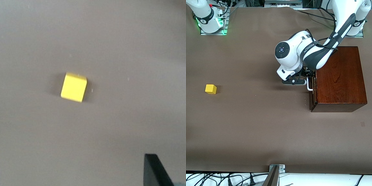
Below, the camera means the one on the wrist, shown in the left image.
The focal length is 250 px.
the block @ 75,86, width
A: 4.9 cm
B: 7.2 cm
A: 4.9 cm
